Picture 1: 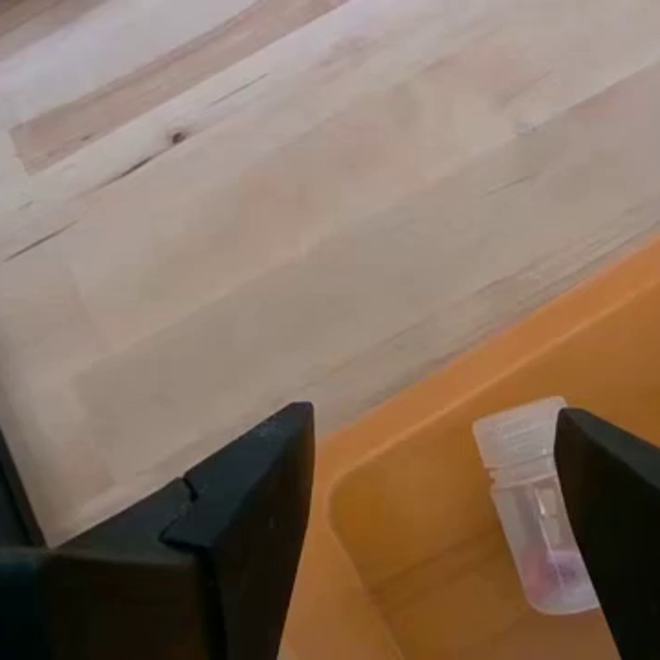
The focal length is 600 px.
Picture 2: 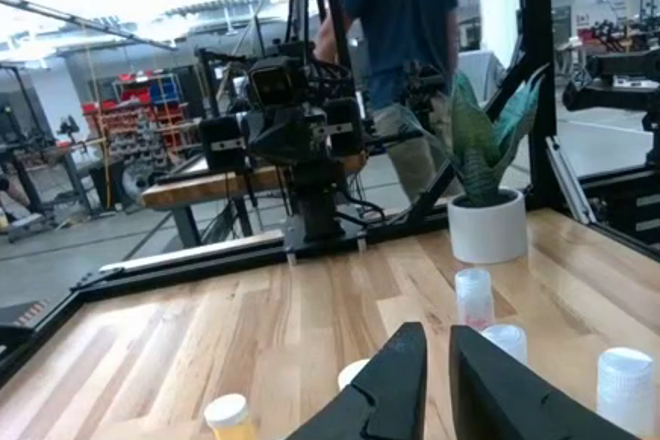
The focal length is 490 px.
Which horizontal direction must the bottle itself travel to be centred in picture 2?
Right.
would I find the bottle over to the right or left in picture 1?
Right.
